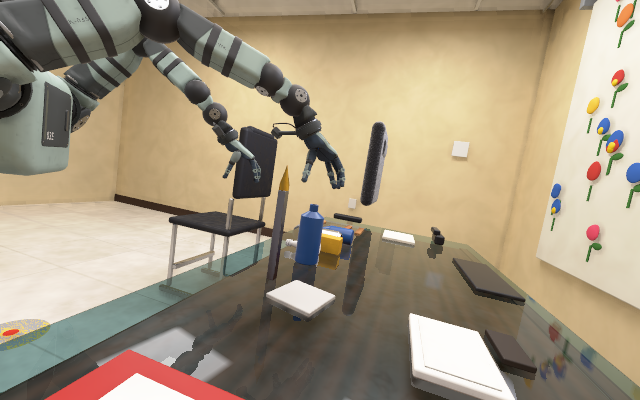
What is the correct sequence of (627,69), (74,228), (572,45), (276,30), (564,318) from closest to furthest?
(627,69)
(564,318)
(572,45)
(74,228)
(276,30)

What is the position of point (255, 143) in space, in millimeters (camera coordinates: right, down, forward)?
(-444, -389, 1832)

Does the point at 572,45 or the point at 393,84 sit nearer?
the point at 572,45

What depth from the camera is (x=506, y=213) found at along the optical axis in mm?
3119

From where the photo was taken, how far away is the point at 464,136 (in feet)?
10.532

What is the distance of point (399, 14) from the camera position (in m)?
3.361

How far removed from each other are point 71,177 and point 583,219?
6213 millimetres

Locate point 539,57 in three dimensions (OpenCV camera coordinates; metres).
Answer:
(2.447, -1.589, 2.964)

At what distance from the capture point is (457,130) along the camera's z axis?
3229 mm

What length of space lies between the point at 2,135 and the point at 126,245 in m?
2.803

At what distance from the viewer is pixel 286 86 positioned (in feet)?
1.918

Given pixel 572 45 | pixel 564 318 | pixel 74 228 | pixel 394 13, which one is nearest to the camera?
pixel 564 318

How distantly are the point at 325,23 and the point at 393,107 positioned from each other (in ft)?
4.971

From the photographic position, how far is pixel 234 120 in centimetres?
410.6

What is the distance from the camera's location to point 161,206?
455.0 centimetres

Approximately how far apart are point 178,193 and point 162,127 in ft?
3.801

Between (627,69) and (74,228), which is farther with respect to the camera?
(74,228)

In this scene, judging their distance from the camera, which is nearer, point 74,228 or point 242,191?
point 242,191

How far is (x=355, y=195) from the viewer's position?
361.9 centimetres

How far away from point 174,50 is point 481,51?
4525mm

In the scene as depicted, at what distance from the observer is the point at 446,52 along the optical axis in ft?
10.589

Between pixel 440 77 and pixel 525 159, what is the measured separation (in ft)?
4.468

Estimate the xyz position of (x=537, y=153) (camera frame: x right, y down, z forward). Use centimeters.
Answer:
(223.1, -47.7, 272.7)
